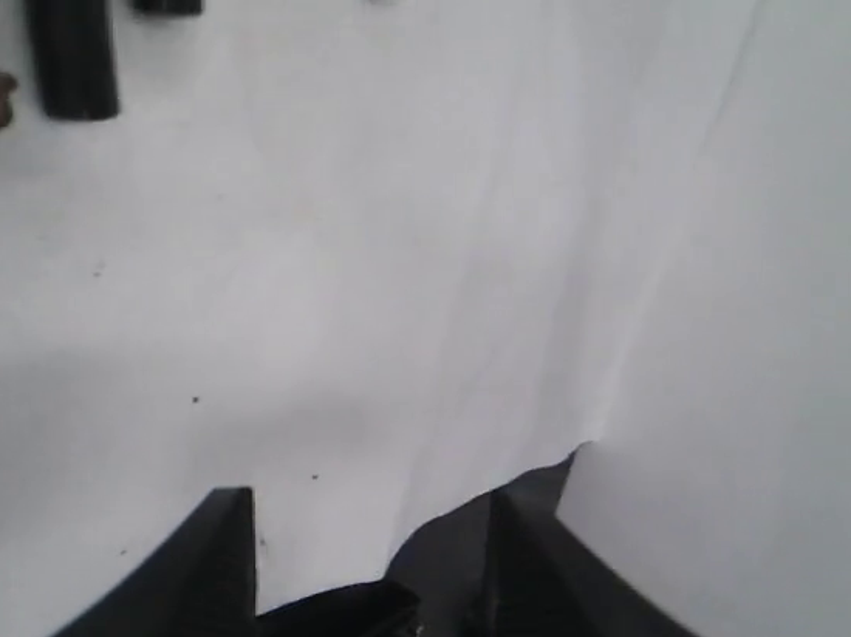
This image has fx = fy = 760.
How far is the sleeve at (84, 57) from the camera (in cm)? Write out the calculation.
Real size ≈ 1.6 cm
Endpoints: (33, 63), (113, 55)
Apparent size = √((113 − 33)² + (63 − 55)²) = 80 px
Distance from the camera = focal length × real size / apparent size = 760 × 1.6 / 80 = 15.2 cm
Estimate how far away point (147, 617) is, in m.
0.079
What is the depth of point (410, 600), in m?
0.417
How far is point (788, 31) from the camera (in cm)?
53.7
